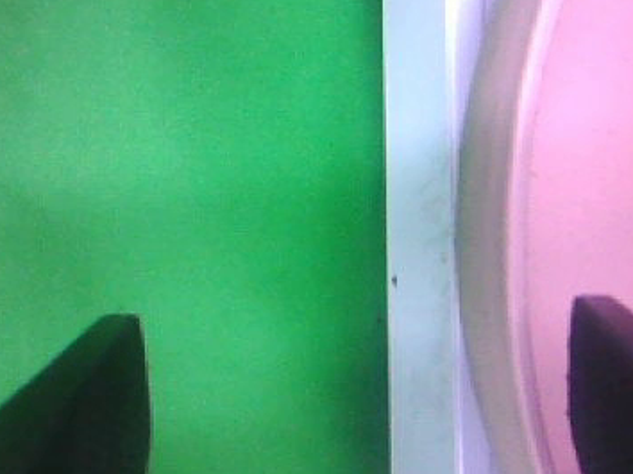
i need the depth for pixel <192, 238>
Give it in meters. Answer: 0.209m
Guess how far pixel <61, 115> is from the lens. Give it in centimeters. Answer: 19.4cm
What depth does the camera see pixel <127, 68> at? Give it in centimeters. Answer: 19.8cm
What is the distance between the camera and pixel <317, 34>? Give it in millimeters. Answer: 216mm
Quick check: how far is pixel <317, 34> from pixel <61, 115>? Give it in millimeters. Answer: 64mm
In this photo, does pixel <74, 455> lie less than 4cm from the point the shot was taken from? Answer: No
